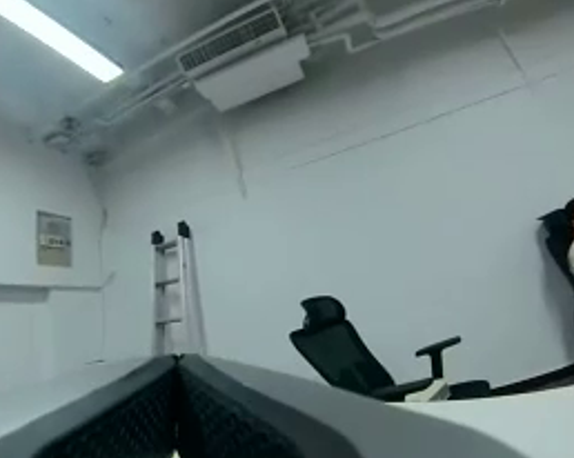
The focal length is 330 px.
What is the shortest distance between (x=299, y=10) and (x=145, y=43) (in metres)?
1.25

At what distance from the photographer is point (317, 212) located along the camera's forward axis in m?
2.57

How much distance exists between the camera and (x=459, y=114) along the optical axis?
2.37 metres

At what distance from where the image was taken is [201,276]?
8.960ft

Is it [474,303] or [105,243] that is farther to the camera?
[105,243]

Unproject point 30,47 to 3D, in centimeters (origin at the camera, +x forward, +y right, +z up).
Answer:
(178.5, -184.6, 135.8)

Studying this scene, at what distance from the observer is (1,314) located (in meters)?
1.92

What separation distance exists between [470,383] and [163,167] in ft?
9.26

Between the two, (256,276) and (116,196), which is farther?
(116,196)

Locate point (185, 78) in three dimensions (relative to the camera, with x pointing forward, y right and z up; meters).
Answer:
(2.482, -0.781, 1.229)

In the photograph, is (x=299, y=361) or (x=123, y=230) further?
(x=123, y=230)

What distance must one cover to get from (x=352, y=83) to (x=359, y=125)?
1.233 feet

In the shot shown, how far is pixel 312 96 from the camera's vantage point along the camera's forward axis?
2.71m

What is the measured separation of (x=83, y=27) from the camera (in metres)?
1.90

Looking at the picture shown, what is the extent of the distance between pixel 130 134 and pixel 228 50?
162.2cm

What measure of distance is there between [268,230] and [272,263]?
0.26 m

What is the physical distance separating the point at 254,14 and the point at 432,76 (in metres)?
1.42

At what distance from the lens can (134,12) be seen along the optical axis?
1.99 meters

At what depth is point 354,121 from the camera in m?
2.58

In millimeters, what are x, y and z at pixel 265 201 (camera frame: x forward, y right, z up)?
(2688, -162, 219)

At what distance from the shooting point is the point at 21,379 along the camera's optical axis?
195.4 centimetres
